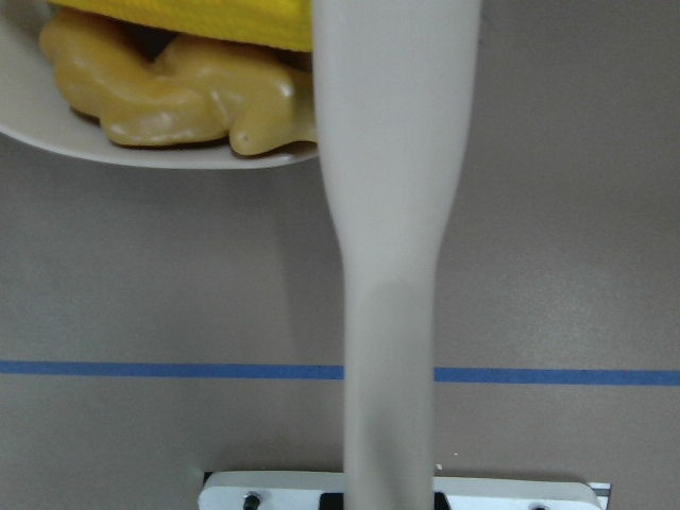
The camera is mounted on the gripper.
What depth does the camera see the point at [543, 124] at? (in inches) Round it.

9

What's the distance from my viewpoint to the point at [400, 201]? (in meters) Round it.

0.11

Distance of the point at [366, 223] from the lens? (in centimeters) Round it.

11

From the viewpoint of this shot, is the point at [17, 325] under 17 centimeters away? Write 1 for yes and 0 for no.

0

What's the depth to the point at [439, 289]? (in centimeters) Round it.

26

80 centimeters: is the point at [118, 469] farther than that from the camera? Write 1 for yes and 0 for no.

0

